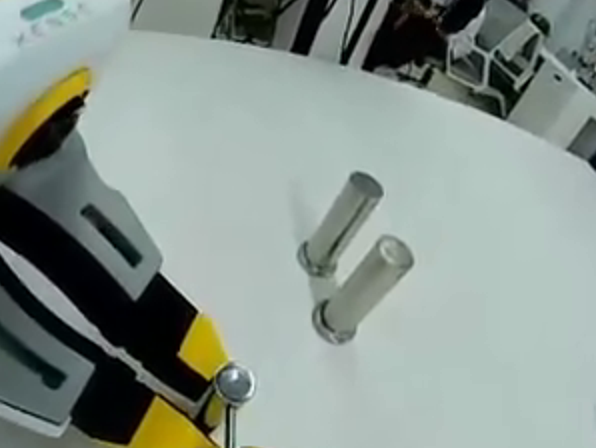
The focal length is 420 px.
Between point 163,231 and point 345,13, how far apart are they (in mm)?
1976

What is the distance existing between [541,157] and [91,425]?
733 millimetres

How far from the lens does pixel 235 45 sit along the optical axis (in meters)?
0.43

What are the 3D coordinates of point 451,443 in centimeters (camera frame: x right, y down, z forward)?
(9.2, 11.8, 20.6)

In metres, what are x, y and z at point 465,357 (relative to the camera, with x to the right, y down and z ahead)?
(0.113, 0.082, 0.254)

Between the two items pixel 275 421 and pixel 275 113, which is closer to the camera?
pixel 275 421

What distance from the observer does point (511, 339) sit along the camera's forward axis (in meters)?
0.29

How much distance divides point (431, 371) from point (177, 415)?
0.542ft

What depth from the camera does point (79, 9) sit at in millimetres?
57

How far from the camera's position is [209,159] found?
0.28m

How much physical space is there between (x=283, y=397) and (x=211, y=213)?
11.7cm

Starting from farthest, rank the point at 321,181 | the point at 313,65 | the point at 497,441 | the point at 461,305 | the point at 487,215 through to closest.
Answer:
the point at 313,65 > the point at 487,215 > the point at 321,181 > the point at 461,305 > the point at 497,441

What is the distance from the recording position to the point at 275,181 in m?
0.29

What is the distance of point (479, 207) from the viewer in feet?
1.30

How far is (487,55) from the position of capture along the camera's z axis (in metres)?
2.15

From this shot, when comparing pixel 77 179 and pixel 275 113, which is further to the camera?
pixel 275 113

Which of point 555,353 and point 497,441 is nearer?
point 497,441

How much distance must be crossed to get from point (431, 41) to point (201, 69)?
2.10 metres

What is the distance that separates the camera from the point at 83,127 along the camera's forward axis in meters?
0.26

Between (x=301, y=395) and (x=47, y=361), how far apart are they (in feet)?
0.42

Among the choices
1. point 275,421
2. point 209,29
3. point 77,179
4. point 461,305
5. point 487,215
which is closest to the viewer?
point 77,179

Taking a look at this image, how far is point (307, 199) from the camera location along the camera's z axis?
0.29 meters

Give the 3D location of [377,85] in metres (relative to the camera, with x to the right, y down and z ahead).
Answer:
(0.102, -0.170, 0.499)
